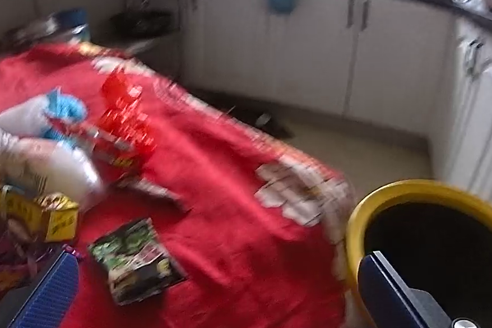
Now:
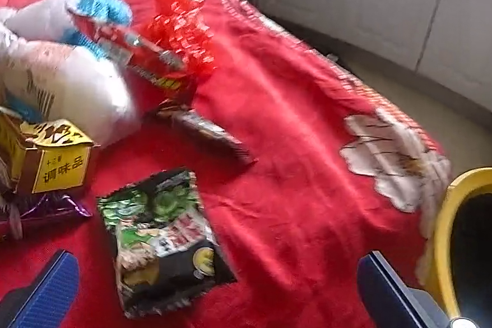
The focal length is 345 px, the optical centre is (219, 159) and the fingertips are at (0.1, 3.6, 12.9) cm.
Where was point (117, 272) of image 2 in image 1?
[110, 284]
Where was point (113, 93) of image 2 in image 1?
[87, 173]
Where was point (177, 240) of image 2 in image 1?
[146, 259]
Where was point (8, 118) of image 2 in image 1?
[19, 194]
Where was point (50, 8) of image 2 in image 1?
[29, 112]
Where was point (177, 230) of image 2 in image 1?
[145, 254]
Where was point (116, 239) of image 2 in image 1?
[105, 266]
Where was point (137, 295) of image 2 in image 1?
[125, 294]
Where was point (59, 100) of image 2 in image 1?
[50, 180]
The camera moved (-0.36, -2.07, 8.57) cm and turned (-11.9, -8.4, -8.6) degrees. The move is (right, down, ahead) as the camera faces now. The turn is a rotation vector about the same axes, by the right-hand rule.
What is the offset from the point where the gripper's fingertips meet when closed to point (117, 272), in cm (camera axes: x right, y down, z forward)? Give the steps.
In image 1: (110, 284)
Lens distortion: significant, but it mostly cancels in the depth
Corrected for the turn = (110, 284) rotated by (11.9, 8.4, 8.6) degrees = (156, 192)
Disparity in y = 192 - 272 = -80 px
Pixels from centre = 192 - 159 = 33 px
Depth = (focal length * move down - pixels from centre * move ahead) / disparity = (345 * (-2.07) - 33 * 8.57) / (-80) = (-714.15 - 282.81) / (-80) = -996.96 / (-80) = 12.5 cm
Right of the camera: about -4.0 cm
Down from the camera: about 4.4 cm
Offset = (right, down, depth) - fingertips = (-4.0, 4.4, 12.5) - (0.1, 3.6, 12.9) = (-4.1, 0.8, -0.4) cm
Between the fingers? maybe
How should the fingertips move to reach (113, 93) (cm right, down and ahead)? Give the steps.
In image 1: (87, 173)
Lens distortion: too large to triangulate
Estimated depth: about 18.2 cm
Right of the camera: about -5.9 cm
Down from the camera: about -3.6 cm
Offset = (right, down, depth) - fingertips = (-5.9, -3.6, 18.2) - (0.1, 3.6, 12.9) = (-6.0, -7.2, 5.3) cm
Between the fingers? no
